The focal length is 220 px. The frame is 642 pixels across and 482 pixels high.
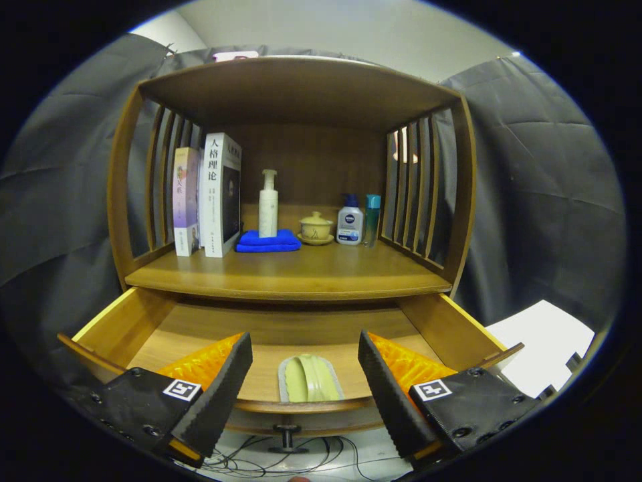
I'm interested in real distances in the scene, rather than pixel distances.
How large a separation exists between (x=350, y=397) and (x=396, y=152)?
0.633 m

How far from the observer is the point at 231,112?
0.402 meters

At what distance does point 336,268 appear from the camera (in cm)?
36.6

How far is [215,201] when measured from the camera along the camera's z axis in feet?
1.172

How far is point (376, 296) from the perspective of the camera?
282 millimetres

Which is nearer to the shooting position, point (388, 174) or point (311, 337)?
point (311, 337)

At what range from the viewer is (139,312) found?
0.237m

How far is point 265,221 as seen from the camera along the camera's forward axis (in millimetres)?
485

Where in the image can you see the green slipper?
(308, 377)

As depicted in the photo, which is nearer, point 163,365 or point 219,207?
point 163,365

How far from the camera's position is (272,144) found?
0.535 m

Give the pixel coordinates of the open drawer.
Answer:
(131, 325)

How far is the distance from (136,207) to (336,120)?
0.791 m

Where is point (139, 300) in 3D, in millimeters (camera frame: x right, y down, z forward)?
(-284, 104, 243)

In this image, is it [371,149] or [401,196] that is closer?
[401,196]

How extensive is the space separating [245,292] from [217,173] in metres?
0.249

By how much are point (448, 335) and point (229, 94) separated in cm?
62.1

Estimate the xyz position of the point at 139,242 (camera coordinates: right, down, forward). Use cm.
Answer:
(-70.4, -0.5, 63.8)

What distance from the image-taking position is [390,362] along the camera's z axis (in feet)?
0.324
